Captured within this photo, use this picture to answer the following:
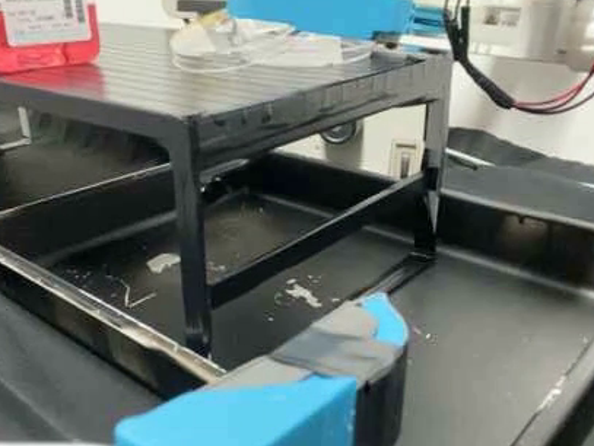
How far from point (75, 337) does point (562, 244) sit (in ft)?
1.029

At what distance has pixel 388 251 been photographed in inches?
19.44

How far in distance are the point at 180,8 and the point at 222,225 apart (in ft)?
0.777

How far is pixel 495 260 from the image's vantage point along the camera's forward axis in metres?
0.468

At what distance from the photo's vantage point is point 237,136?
0.272 meters

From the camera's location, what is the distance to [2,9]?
34.3cm

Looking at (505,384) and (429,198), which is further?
(429,198)

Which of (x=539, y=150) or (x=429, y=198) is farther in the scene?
(x=539, y=150)

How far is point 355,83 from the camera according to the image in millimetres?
337

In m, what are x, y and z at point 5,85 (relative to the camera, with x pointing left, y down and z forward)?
(0.153, -0.072, 0.343)

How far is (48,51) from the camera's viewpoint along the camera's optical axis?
1.213 feet

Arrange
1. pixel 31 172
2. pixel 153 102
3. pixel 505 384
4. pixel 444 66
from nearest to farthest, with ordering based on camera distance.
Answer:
pixel 153 102, pixel 505 384, pixel 444 66, pixel 31 172

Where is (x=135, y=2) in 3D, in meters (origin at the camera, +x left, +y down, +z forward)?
(0.254, -0.346, 1.036)

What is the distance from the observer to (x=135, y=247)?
0.497 metres

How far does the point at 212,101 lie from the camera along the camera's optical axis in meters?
0.283

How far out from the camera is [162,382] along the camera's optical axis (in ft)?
1.043

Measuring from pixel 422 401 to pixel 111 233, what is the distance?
0.949 feet

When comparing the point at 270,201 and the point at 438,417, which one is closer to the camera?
the point at 438,417

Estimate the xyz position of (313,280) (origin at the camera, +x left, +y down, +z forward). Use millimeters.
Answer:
(-11, 40, 449)

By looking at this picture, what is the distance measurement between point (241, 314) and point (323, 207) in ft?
0.603

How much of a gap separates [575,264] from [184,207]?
0.285m

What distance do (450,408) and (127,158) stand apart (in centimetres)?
50.0

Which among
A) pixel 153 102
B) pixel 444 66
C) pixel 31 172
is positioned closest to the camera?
pixel 153 102
